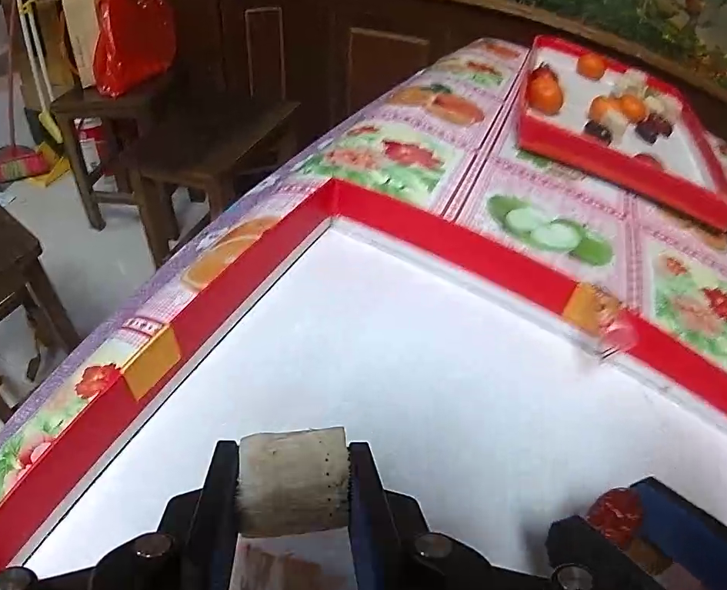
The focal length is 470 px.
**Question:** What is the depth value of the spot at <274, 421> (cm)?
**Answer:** 16.4cm

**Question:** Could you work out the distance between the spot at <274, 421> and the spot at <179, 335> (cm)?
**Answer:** 4.6cm

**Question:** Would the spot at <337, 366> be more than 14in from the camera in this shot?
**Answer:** No

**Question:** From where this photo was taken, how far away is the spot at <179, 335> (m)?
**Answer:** 0.160m

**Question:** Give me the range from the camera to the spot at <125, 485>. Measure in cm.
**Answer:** 13.7cm

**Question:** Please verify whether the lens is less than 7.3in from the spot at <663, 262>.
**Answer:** No

